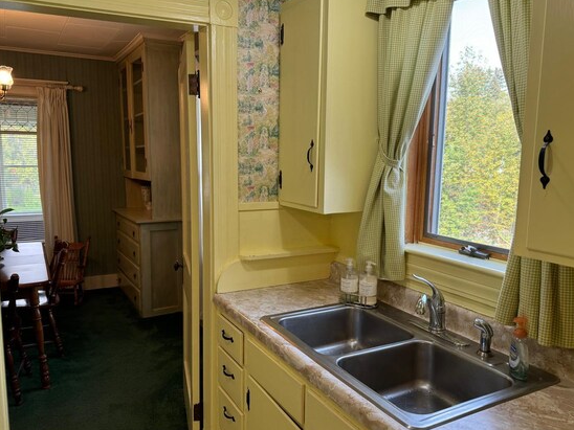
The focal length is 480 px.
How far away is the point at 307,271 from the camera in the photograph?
2.36m

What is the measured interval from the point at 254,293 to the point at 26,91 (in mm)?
3950

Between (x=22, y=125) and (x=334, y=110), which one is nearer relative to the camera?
(x=334, y=110)

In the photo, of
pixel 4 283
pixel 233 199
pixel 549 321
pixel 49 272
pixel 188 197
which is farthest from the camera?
pixel 49 272

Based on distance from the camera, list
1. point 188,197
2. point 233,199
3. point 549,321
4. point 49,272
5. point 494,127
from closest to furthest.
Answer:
1. point 549,321
2. point 494,127
3. point 233,199
4. point 188,197
5. point 49,272

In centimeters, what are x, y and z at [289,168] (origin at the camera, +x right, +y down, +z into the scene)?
(1, -21, 217)

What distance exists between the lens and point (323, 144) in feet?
6.32

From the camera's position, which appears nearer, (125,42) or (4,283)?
(4,283)

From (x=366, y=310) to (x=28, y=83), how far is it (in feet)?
14.4

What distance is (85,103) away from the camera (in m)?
5.15

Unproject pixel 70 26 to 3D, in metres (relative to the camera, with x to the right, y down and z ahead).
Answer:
(-1.75, -1.53, 3.92)

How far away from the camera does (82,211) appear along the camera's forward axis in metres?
5.23

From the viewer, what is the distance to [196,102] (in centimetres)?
227

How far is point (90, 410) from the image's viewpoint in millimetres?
2915

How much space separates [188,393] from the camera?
104 inches

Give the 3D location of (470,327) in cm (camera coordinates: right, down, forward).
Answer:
(64, 39, 167)

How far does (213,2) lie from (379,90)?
0.79 metres

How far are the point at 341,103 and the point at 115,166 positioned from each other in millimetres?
4056

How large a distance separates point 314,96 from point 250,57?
41 centimetres

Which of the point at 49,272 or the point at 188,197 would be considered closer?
the point at 188,197

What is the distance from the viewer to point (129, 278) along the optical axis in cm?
484

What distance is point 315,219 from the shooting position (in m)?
2.41

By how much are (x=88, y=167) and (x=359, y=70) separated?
410 centimetres
